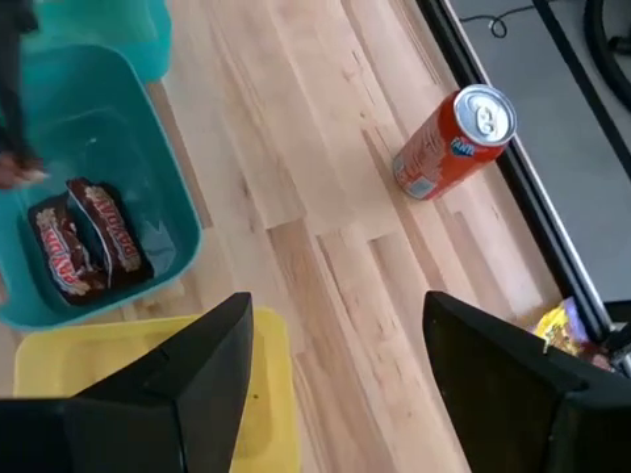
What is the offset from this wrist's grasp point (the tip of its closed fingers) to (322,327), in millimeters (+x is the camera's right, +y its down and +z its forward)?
(-1, 66, 287)

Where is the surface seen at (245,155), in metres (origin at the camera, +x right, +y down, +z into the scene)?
(-0.070, -0.080, 0.421)

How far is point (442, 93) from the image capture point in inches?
19.40

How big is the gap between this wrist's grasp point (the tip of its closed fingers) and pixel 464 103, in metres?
0.290

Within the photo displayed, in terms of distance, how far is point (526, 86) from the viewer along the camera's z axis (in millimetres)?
1696

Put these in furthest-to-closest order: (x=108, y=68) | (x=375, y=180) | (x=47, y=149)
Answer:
1. (x=375, y=180)
2. (x=47, y=149)
3. (x=108, y=68)

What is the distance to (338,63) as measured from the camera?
47.2 centimetres

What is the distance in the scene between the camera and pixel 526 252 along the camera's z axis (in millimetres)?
467

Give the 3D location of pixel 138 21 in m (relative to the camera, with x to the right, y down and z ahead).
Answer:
(-0.182, -0.221, 0.430)

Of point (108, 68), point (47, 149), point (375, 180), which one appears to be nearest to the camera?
point (108, 68)

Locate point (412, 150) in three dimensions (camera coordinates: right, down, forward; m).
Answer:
(0.090, -0.081, 0.402)

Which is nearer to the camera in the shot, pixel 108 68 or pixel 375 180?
pixel 108 68

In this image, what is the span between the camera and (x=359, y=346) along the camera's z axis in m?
0.400

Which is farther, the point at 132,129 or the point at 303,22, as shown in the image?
the point at 303,22

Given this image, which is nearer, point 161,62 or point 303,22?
point 161,62

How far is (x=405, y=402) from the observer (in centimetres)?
39.7

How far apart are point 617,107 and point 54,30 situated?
2061 mm

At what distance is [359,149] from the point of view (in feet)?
1.481

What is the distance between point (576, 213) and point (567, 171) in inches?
6.57

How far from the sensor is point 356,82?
47.2 cm

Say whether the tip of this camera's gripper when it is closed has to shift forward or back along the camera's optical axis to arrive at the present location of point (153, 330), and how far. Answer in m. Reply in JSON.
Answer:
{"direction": "forward", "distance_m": 0.230}

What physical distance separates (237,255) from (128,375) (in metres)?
0.334

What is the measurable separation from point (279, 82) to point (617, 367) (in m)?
0.453

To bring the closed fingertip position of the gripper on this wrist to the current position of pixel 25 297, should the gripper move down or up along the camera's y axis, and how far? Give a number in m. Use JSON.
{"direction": "down", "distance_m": 0.027}

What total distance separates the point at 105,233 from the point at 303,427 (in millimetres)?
235

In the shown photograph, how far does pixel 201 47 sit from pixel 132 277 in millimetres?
250

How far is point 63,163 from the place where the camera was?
0.375 metres
